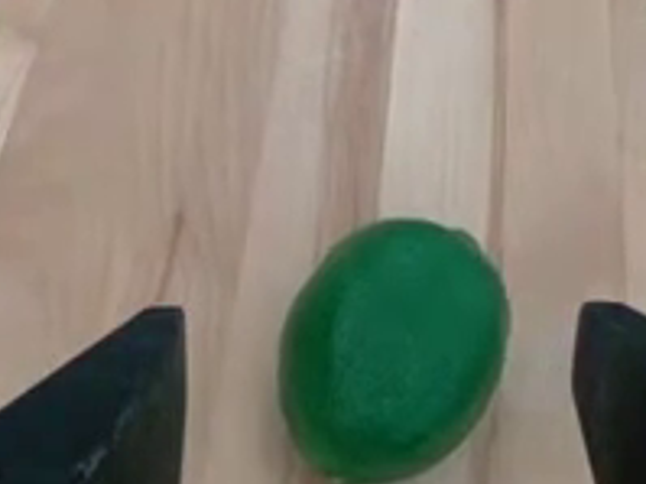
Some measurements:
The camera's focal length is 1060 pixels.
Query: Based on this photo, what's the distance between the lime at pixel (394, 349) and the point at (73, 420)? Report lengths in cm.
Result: 23.6 cm
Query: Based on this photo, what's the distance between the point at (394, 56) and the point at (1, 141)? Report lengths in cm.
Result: 15.8 cm
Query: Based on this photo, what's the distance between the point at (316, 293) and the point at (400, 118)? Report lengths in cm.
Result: 11.3 cm
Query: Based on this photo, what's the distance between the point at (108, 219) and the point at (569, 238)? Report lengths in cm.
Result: 16.9 cm
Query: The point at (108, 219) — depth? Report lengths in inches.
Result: 14.5 in
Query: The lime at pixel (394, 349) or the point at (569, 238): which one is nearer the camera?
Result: The lime at pixel (394, 349)
